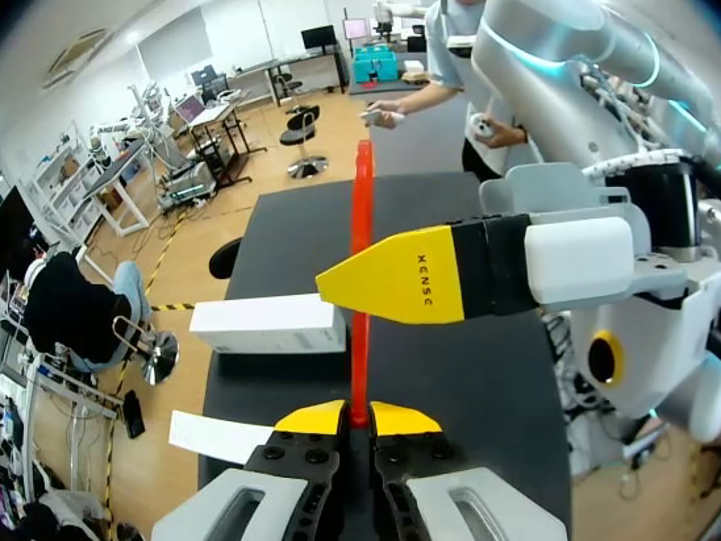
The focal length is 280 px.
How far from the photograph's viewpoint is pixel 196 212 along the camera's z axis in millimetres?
2322

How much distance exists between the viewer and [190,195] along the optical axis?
2.302m

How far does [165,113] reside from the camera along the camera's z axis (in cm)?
205.5

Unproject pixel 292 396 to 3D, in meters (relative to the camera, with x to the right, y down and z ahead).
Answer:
(-0.123, 0.227, 0.455)

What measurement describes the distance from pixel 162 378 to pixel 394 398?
160.8cm

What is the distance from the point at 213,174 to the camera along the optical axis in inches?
94.30

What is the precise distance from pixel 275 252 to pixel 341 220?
0.614ft

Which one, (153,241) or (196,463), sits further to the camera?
(153,241)

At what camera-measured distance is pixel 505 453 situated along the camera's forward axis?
0.341 metres

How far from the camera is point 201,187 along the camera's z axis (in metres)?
2.276

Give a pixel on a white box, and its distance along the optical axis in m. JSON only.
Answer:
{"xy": [266, 325], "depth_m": 0.425}

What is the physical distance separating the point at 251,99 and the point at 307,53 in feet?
4.501

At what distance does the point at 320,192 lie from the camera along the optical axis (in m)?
0.806

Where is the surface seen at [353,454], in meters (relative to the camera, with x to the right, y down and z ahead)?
(-0.012, 0.298, 0.380)

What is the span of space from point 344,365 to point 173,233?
8.181 ft

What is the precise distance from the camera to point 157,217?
8.037 feet

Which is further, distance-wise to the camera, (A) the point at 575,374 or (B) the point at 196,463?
(B) the point at 196,463

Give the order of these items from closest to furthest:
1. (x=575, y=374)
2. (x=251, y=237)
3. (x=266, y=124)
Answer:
(x=251, y=237)
(x=575, y=374)
(x=266, y=124)
